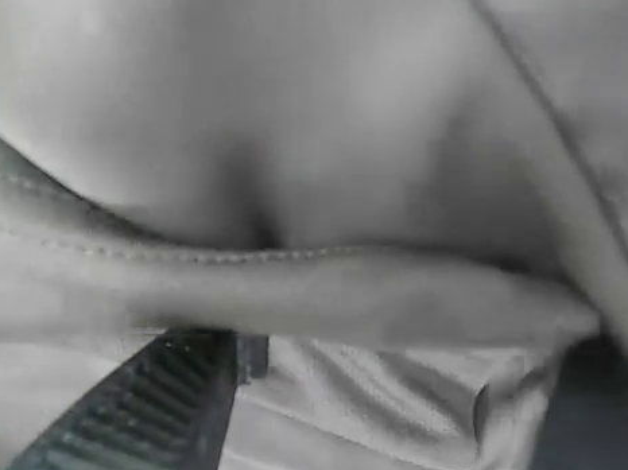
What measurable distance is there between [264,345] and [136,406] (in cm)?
3.5

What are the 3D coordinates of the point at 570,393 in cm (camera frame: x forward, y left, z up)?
(9.7, -3.9, -2.4)

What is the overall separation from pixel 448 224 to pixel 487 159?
0.01 metres

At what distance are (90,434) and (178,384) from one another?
0.63 inches

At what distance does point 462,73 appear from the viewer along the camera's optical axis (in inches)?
3.41

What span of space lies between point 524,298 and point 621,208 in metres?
0.02

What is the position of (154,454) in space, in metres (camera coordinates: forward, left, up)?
(0.086, 0.022, -0.030)

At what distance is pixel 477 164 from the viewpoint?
9.6cm

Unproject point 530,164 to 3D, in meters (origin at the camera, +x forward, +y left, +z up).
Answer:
(0.094, -0.033, 0.011)

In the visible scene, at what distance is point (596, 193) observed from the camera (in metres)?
0.10

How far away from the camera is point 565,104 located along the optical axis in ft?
0.29

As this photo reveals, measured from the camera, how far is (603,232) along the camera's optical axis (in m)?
0.10

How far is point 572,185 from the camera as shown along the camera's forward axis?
0.311ft

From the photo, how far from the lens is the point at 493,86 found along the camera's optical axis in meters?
0.09

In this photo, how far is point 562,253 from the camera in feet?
0.34

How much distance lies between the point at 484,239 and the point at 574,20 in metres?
0.04

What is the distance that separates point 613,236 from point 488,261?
0.02 meters

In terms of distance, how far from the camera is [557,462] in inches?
3.36
